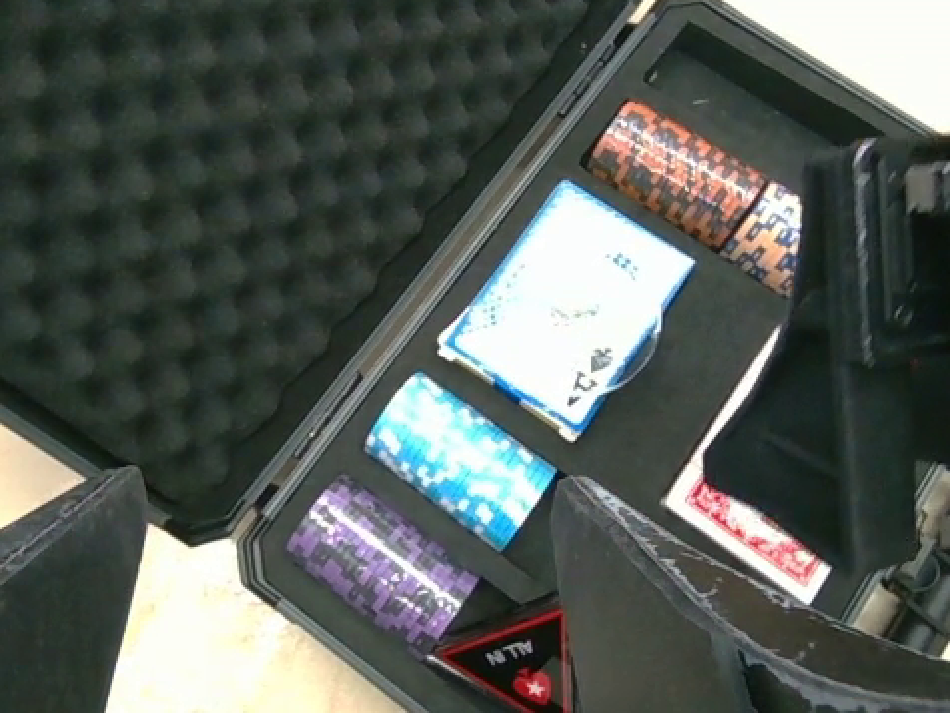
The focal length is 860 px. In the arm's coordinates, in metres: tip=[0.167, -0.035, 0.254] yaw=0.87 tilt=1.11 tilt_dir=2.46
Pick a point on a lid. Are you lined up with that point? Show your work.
Lid: at (112, 150)
Going straight down, the gripper lands at: (385, 547)
Error right in the image ≈ -0.093 m
Error up in the image ≈ 0.129 m
Image right, in the arm's axes = (cos(yaw), sin(yaw)) = (cos(0.87), sin(0.87)) = (0.645, 0.764)
Image up, in the arm's axes = (-sin(yaw), cos(yaw)) = (-0.764, 0.645)
Move = error right · image right + error up · image up = -0.093 · (0.645, 0.764) + 0.129 · (-0.764, 0.645) = (-0.159, 0.012) m
New position = tip + move = (0.167, -0.035) + (-0.159, 0.012) = (0.008, -0.023) m
Distance to move = √((-0.159)² + 0.012²) = 0.159 m
Lined up (within 0.02 m)? 0.159 ≥ 0.02, so no
